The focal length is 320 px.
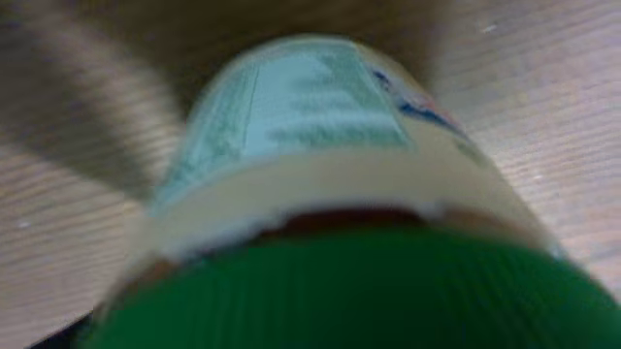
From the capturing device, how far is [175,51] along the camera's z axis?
3.08 inches

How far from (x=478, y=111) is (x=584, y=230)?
8.2cm

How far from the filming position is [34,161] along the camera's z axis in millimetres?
94

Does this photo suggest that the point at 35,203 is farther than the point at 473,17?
Yes

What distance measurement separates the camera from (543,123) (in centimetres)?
9.6

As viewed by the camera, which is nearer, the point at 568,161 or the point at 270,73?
the point at 270,73

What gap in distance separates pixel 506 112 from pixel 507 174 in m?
0.025

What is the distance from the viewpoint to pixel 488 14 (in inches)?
3.04

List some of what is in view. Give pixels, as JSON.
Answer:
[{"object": "printed label", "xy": [302, 108]}, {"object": "ribbed green cap", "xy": [340, 292]}, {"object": "jar", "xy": [310, 145]}]

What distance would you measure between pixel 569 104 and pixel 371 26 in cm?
6.6

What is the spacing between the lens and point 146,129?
9.0 centimetres

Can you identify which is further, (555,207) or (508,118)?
(555,207)

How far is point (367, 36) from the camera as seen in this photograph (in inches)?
3.09

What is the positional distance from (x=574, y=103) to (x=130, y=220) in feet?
0.486

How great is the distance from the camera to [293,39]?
76mm

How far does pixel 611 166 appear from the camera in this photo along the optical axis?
0.108m

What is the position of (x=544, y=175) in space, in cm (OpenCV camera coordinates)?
(8.3, 0.1, 10.9)

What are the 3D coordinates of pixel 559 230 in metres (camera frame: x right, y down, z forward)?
(0.102, 0.023, 0.126)
